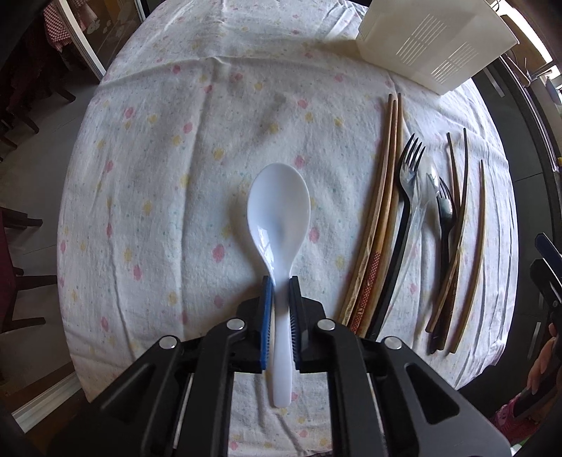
How far is the surface at <187, 226> from where the picture was taken?
5.0 inches.

Compute the depth of the surface at <289, 117> in camera coordinates.
5.6 inches.

What's the depth of the surface at <182, 200> in this frame?
5.0 inches.

does the camera sit more than 4 inches from the surface at <142, 153>
Yes or no?
Yes.

